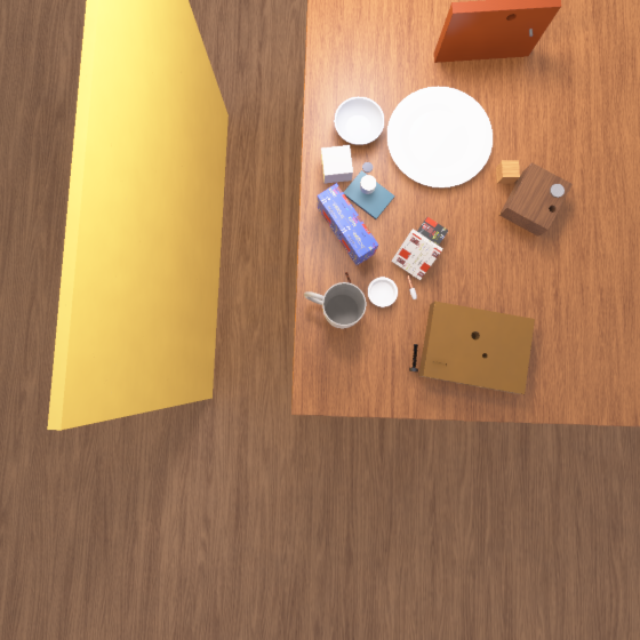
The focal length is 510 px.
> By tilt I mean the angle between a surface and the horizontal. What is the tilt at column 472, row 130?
about 16°
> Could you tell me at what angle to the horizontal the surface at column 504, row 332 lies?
about 0°
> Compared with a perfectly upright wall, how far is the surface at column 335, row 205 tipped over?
about 90°
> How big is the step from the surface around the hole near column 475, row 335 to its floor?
about 3 cm
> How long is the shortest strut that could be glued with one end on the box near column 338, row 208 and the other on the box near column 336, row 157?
about 3 cm
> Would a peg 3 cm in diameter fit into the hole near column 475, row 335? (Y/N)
N
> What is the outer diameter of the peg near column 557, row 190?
about 3 cm
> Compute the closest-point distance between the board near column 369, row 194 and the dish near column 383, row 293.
about 13 cm
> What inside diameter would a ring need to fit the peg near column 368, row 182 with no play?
about 3 cm
